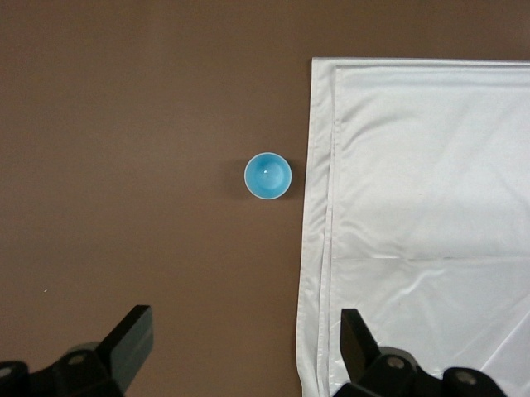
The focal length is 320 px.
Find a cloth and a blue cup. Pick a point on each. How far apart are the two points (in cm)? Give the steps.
Cloth: pixel (416, 231), depth ~ 59.8 cm
Blue cup: pixel (267, 171), depth ~ 59.7 cm
Gap across the image ~ 30.1 cm
Depth gap = 59.8 - 59.7 = 0.1 cm
Distance = sqrt(gap across the image**2 + depth gap**2) = sqrt(30.1**2 + 0.1**2) = 30.1 cm
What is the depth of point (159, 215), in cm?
62.3
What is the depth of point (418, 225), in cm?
59.7
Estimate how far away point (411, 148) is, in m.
0.59
